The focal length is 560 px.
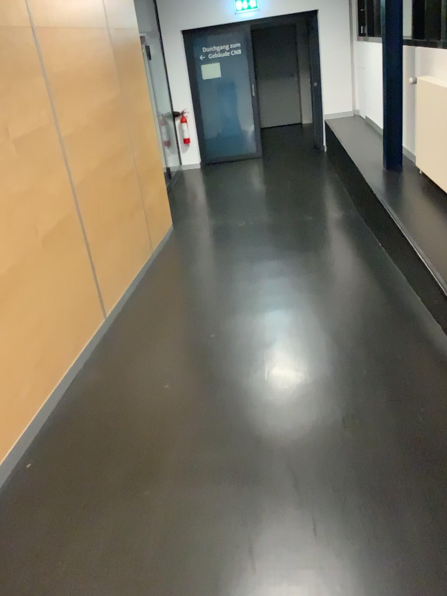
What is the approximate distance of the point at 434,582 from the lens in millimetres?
1603

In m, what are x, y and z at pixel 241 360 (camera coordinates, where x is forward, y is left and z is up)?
(3.08, -0.10, -0.34)

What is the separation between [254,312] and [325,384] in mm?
1058

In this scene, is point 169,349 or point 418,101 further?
point 418,101

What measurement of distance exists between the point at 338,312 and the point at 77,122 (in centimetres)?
203

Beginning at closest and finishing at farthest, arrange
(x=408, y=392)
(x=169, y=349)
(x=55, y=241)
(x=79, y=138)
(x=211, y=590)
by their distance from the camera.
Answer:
1. (x=211, y=590)
2. (x=408, y=392)
3. (x=55, y=241)
4. (x=169, y=349)
5. (x=79, y=138)

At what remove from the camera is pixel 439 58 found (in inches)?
172

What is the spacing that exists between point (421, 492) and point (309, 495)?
0.38 m

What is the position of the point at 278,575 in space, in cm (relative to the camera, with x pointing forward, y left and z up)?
(169, -16, -83)

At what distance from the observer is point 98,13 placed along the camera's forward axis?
4226 mm

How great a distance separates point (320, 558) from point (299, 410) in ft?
2.84

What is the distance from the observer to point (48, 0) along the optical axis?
3223 mm

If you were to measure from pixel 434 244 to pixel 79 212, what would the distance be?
2243 mm

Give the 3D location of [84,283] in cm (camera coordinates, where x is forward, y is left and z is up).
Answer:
(347, 86, 9)

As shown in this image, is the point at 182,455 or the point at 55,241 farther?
the point at 55,241

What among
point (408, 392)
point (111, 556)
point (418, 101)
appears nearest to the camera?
point (111, 556)

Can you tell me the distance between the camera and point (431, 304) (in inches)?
124

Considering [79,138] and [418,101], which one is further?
[418,101]

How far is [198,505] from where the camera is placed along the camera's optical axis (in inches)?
79.8

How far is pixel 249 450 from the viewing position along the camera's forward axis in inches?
91.0

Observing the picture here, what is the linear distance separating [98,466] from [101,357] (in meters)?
1.08

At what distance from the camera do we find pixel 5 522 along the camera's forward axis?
2055 mm

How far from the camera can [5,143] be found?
2573 millimetres
